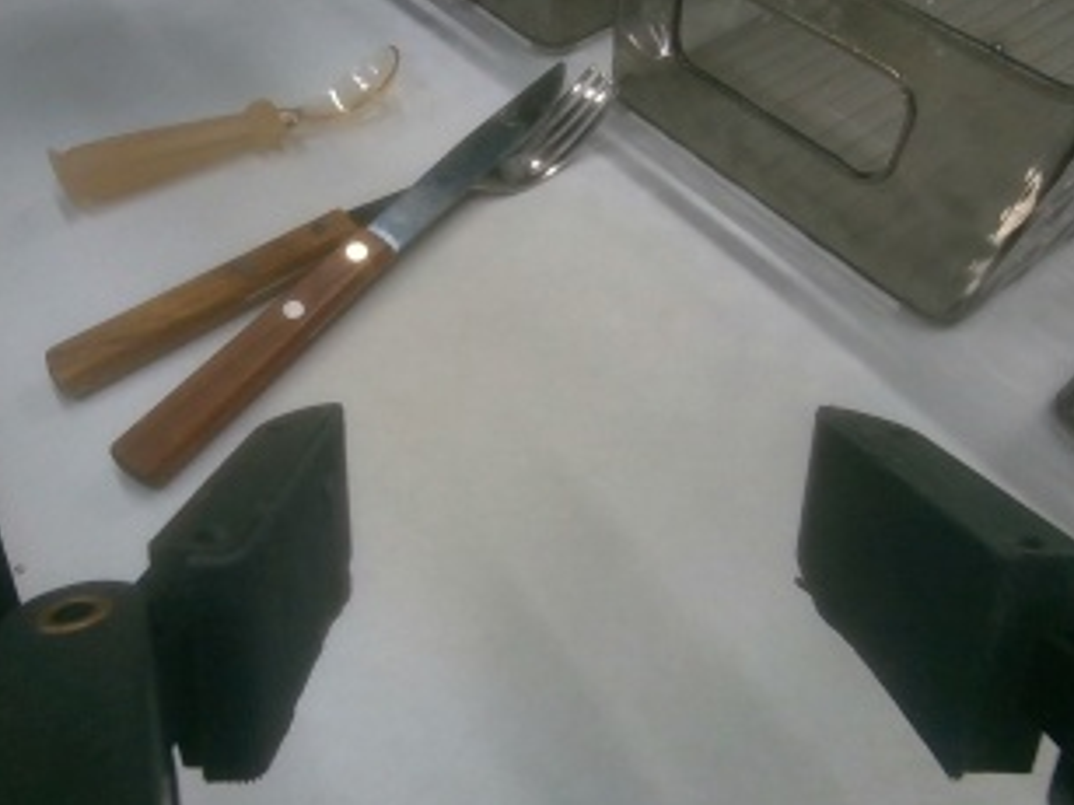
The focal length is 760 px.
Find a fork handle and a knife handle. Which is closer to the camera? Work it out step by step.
Fork handle: pixel (117, 166), depth ≈ 26.3 cm
Knife handle: pixel (159, 446), depth ≈ 19.6 cm
Depths: 19.6 < 26.3
Closer: knife handle
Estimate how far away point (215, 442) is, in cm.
20.7
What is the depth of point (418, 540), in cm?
19.0
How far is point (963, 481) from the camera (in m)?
0.079
